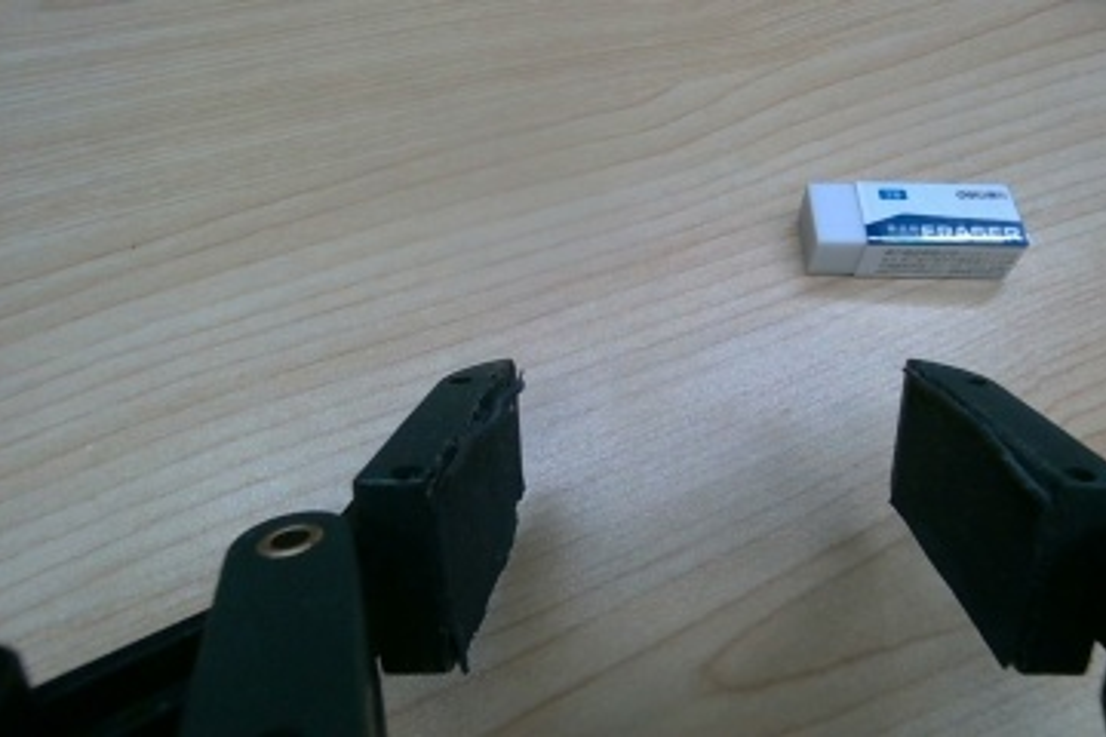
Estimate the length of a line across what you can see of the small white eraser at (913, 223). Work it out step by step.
Actual span ≈ 2.0 cm
Edge pixels: (912, 273), (915, 181)
Span in the image = √((915 − 912)² + (273 − 181)²) = 92 px
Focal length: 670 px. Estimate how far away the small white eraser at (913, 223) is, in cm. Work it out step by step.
Distance = focal length × actual span / span in the image = 670 × 2.0 / 92 = 14.6 cm
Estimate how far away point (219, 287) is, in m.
0.14
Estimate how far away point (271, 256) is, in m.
0.14
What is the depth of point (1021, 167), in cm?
16.1
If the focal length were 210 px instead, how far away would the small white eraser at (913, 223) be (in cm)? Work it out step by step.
Distance = focal length × actual span / span in the image = 210 × 2.0 / 92 = 4.6 cm
